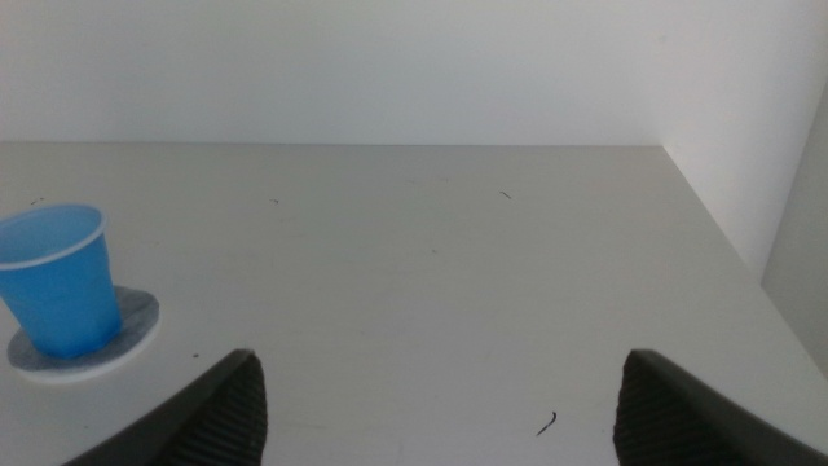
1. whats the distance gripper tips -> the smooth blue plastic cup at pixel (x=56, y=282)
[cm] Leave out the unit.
29.0
